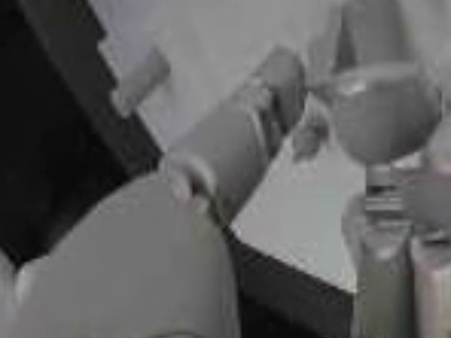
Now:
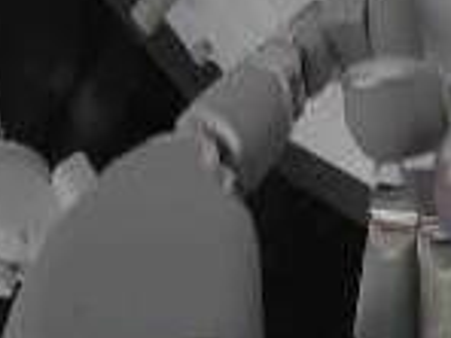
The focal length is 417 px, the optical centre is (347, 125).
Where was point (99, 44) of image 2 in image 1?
[76, 163]
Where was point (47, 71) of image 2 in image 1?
[22, 183]
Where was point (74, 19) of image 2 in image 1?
[53, 135]
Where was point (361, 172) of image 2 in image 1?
[336, 279]
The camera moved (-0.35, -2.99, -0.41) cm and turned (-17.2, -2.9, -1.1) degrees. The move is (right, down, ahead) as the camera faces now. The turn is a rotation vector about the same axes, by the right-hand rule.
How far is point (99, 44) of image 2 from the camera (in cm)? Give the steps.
In image 1: (76, 163)
Lens distortion: too large to triangulate
Depth ≈ 55.6 cm
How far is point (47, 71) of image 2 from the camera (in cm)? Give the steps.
In image 1: (22, 183)
Lens distortion: too large to triangulate
Depth ≈ 51.8 cm
